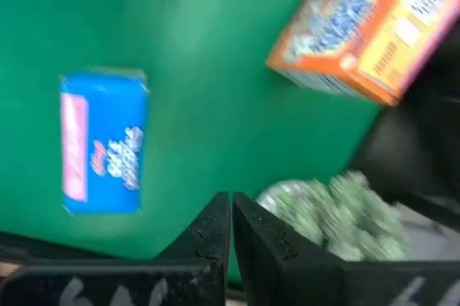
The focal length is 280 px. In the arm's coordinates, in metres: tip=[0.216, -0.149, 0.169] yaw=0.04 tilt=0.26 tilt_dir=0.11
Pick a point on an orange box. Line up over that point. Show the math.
Orange box: pixel (355, 46)
Spot straight below the gripper: (171, 118)
Offset right in the image ≈ 0.096 m
Offset up in the image ≈ 0.062 m
Image right, in the arm's axes = (cos(yaw), sin(yaw)) = (cos(0.04), sin(0.04)) = (0.999, 0.040)
Image up, in the arm's axes = (-sin(yaw), cos(yaw)) = (-0.040, 0.999)
Move = offset right * image right + offset up * image up = 0.096 * (0.999, 0.040) + 0.062 * (-0.040, 0.999) = (0.093, 0.066) m
New position = tip + move = (0.216, -0.149) + (0.093, 0.066) = (0.309, -0.083) m
Length of the move = sqrt(0.093^2 + 0.066^2) = 0.114 m
Lined up before the move (within 0.02 m)? 0.114 >= 0.02, so no
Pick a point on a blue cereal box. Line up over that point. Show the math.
Blue cereal box: pixel (102, 93)
Spot straight below the gripper: (171, 118)
Offset right in the image ≈ -0.047 m
Offset up in the image ≈ 0.040 m
Image right, in the arm's axes = (cos(yaw), sin(yaw)) = (cos(0.04), sin(0.04)) = (0.999, 0.040)
Image up, in the arm's axes = (-sin(yaw), cos(yaw)) = (-0.040, 0.999)
Move = offset right * image right + offset up * image up = -0.047 * (0.999, 0.040) + 0.040 * (-0.040, 0.999) = (-0.049, 0.038) m
New position = tip + move = (0.216, -0.149) + (-0.049, 0.038) = (0.167, -0.111) m
Length of the move = sqrt((-0.049)^2 + 0.038^2) = 0.062 m
Lined up before the move (within 0.02 m)? 0.062 >= 0.02, so no
